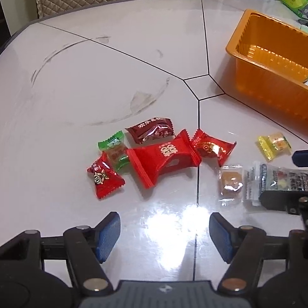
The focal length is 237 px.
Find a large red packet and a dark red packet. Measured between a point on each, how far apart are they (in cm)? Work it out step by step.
Large red packet: at (162, 160), depth ≈ 22.0 cm
Dark red packet: at (151, 130), depth ≈ 25.4 cm
Difference in the image plane ≈ 3.5 cm
Depth difference = 25.4 − 22.0 = 3.4 cm
Total distance = √(difference in the image plane² + depth difference²) = √(3.5² + 3.4²) = 4.9 cm
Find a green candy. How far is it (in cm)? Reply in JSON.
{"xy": [115, 149], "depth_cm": 23.8}
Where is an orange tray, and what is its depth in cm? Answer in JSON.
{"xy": [292, 98], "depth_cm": 28.2}
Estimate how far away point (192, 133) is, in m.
0.276
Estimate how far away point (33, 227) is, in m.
0.203
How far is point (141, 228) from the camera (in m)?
0.214
